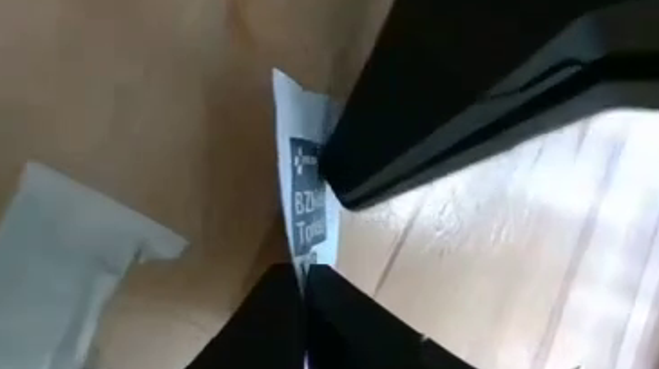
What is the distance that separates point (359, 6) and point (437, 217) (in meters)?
0.067

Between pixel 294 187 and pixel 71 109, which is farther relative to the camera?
pixel 294 187

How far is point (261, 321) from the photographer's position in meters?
0.079

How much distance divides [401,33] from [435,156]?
2.5cm

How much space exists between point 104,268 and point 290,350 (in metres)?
0.040

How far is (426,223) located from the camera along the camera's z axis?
16.9 centimetres

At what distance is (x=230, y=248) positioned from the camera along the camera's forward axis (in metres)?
0.115

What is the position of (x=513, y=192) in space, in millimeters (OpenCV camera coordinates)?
(61, 3, 209)

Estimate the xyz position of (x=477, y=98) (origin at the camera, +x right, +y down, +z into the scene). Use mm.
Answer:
(25, -15, 107)

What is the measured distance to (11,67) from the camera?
7.9 centimetres

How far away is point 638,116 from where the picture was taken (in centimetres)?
30.2

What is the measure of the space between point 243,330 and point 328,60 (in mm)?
71

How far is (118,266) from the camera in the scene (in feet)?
0.314

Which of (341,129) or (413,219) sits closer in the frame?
(341,129)

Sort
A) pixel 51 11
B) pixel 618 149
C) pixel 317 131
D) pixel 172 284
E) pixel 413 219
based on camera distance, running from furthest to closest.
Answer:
pixel 618 149 > pixel 413 219 > pixel 317 131 > pixel 172 284 > pixel 51 11

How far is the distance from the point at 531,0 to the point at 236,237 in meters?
0.067

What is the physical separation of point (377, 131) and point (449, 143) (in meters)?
0.014

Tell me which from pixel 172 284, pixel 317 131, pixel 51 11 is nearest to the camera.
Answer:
pixel 51 11

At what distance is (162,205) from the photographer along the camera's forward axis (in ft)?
0.332

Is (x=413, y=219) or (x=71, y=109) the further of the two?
(x=413, y=219)

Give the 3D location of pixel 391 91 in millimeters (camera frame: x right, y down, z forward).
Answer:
(12, -18, 117)

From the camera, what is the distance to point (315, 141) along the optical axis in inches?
4.95

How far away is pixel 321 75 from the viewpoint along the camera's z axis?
0.128 metres
